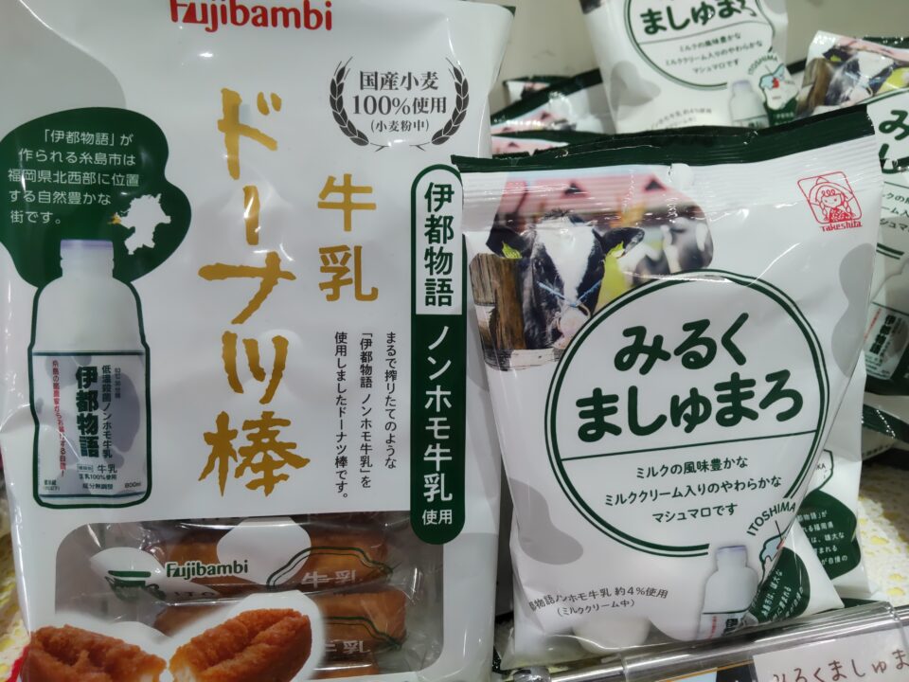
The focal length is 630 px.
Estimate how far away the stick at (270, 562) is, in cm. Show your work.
Endpoints: (161, 564), (387, 549)
Physical size ≈ 8.5 cm
Size in pixels = √((387 − 161)² + (564 − 549)²) = 226 px
Depth = focal length × physical size ÷ size in pixels = 630 × 8.5 ÷ 226 = 23.7 cm
